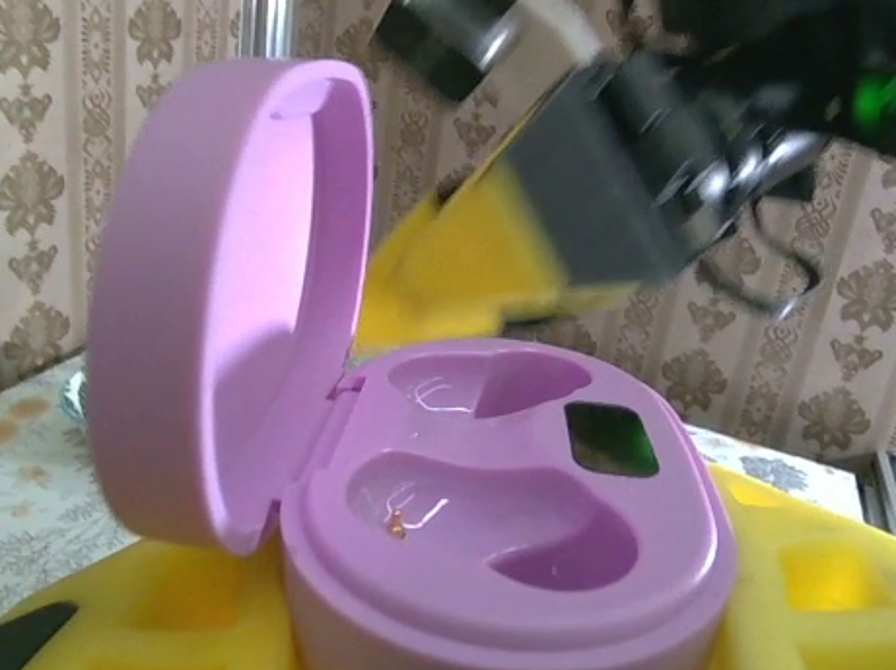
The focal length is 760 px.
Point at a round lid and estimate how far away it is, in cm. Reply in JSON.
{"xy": [203, 251], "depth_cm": 5.3}
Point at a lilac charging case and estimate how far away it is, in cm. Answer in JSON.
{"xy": [418, 457], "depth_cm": 6.9}
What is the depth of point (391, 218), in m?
0.867
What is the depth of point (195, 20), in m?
0.765
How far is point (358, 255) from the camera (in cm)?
9.7
